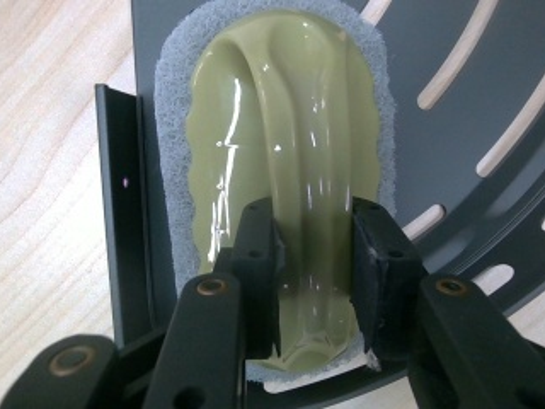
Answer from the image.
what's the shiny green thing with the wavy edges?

the handle of a scrubbing sponge

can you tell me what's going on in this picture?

a black gripper has its fingers on either side of a scrubber's glossy green handle, with a dark slotted rack or tray underneath on a light wood-grain surface.

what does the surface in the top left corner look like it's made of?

it looks like light wood, or something with a wood-grain finish.

closest to cam between the dark slotted tray at (503, 94) and the pale green scrubber at (290, 135)?

The pale green scrubber

Between the spot at (82, 321) and the dark slotted tray at (503, 94), how far is it? Measure in m.

0.210 m

